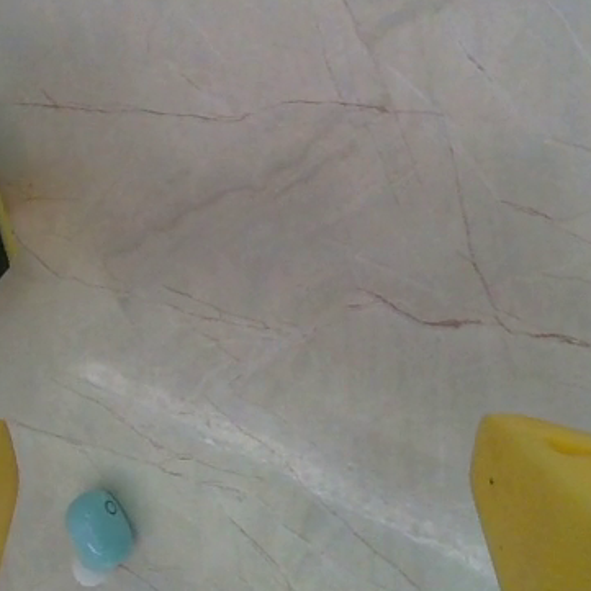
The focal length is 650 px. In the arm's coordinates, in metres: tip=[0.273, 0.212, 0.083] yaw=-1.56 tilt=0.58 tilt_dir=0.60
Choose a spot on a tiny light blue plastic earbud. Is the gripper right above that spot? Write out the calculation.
Tiny light blue plastic earbud: pixel (100, 529)
Spot straight below the gripper: (342, 352)
Gap right in the image ≈ -0.067 m
Gap up in the image ≈ -0.052 m
Image right, in the arm's axes = (cos(yaw), sin(yaw)) = (cos(-1.56), sin(-1.56)) = (0.011, -1.000)
Image up, in the arm's axes = (-sin(yaw), cos(yaw)) = (1.000, 0.011)
Move = gap right · image right + gap up · image up = -0.067 · (0.011, -1.000) + (-0.052) · (1.000, 0.011) = (-0.053, 0.066) m
New position = tip + move = (0.273, 0.212) + (-0.053, 0.066) = (0.220, 0.278) m
Length of the move = √((-0.053)² + 0.066²) = 0.085 m
Lined up (within 0.02 m)? 0.085 ≥ 0.02, so no
